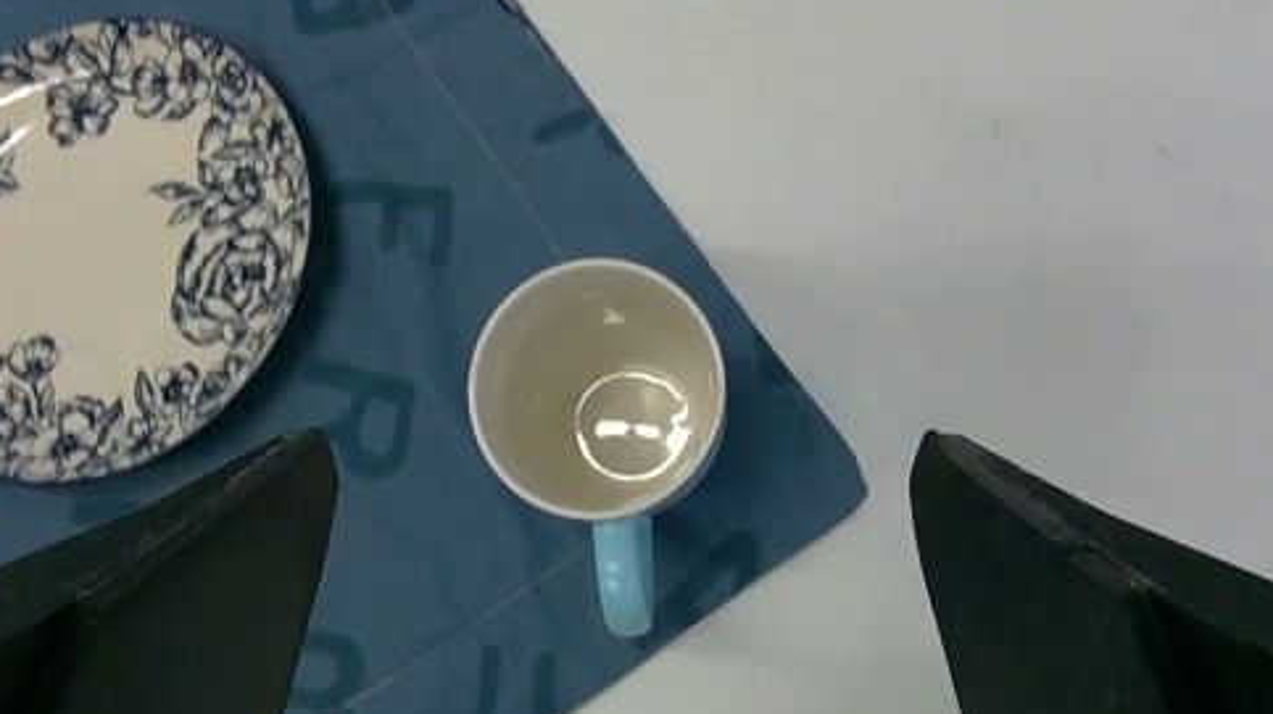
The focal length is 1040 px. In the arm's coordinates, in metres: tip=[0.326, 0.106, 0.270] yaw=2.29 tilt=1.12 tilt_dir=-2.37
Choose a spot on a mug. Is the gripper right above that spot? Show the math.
Mug: pixel (599, 362)
Going straight down, the gripper lands at: (711, 533)
Gap right in the picture: about -0.041 m
Gap up in the picture: about 0.065 m
Picture right, in the arm's axes = (cos(yaw), sin(yaw)) = (cos(2.29), sin(2.29)) = (-0.659, 0.752)
Picture up, in the arm's axes = (-sin(yaw), cos(yaw)) = (-0.752, -0.659)
Move = gap right * picture right + gap up * picture up = -0.041 * (-0.659, 0.752) + 0.065 * (-0.752, -0.659) = (-0.022, -0.074) m
Target = tip + move = (0.326, 0.106) + (-0.022, -0.074) = (0.304, 0.032) m
Distance to move = sqrt((-0.022)^2 + (-0.074)^2) = 0.077 m
Lined up (within 0.02 m)? 0.077 >= 0.02, so no
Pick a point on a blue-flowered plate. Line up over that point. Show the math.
Blue-flowered plate: pixel (88, 241)
Going straight down, the gripper lands at: (711, 533)
Gap right in the picture: about -0.279 m
Gap up in the picture: about 0.132 m
Picture right, in the arm's axes = (cos(yaw), sin(yaw)) = (cos(2.29), sin(2.29)) = (-0.659, 0.752)
Picture up, in the arm's axes = (-sin(yaw), cos(yaw)) = (-0.752, -0.659)
Move = gap right * picture right + gap up * picture up = -0.279 * (-0.659, 0.752) + 0.132 * (-0.752, -0.659) = (0.085, -0.297) m
Target = tip + move = (0.326, 0.106) + (0.085, -0.297) = (0.411, -0.191) m
Distance to move = sqrt(0.085^2 + (-0.297)^2) = 0.309 m
Already lined up (within 0.02 m)? 0.309 >= 0.02, so no
